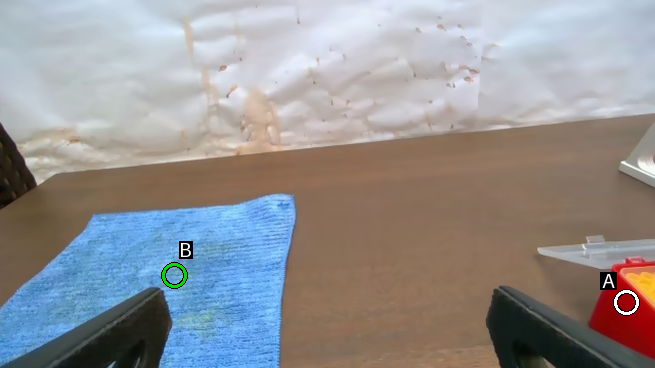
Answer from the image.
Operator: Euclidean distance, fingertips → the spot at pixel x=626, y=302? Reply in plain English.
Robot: The gap is 23.7 centimetres.
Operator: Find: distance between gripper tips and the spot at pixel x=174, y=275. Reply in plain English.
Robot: Approximately 30.5 centimetres.
